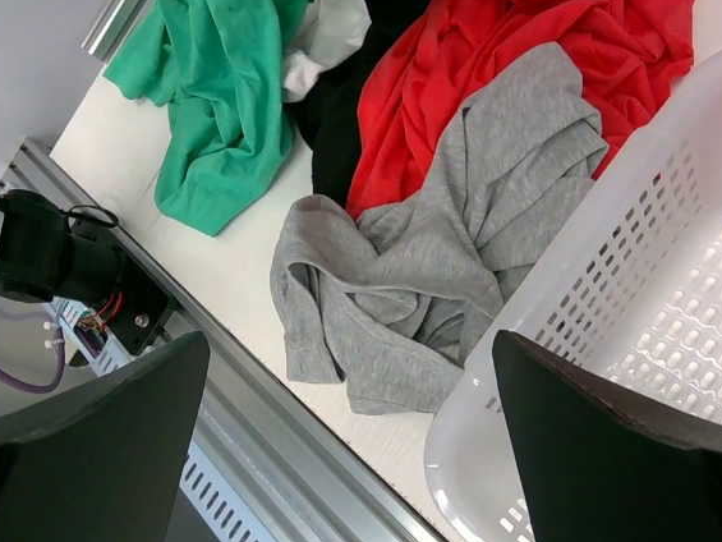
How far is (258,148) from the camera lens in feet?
1.45

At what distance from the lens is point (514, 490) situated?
0.25 m

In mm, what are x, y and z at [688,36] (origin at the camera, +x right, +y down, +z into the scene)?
(205, -147, 318)

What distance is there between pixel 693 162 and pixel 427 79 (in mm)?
171

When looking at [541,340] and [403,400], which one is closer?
[541,340]

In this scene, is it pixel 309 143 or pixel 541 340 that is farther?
pixel 309 143

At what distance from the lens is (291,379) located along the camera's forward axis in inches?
15.32

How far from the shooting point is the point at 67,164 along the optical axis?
628mm

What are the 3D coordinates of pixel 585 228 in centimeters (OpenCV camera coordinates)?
(10.4, -2.0, 23.2)

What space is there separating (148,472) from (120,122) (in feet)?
1.93

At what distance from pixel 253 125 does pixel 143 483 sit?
37.0 centimetres

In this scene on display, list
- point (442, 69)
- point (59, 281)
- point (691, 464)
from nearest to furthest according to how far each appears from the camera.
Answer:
point (691, 464), point (442, 69), point (59, 281)

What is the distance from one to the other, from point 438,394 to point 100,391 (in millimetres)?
243

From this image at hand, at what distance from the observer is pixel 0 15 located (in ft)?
1.90

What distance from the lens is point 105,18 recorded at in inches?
23.63

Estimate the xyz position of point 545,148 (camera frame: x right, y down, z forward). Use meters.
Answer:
(0.104, -0.069, 0.284)

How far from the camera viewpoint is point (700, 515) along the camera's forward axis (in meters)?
0.06

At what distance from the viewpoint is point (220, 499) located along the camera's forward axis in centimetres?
39.9

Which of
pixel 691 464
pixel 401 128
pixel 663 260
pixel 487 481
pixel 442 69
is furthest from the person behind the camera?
pixel 401 128

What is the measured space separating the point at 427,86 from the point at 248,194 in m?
0.20

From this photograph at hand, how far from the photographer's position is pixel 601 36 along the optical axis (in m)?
0.32

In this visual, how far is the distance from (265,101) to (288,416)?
0.26 meters

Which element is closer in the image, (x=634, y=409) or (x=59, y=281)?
(x=634, y=409)
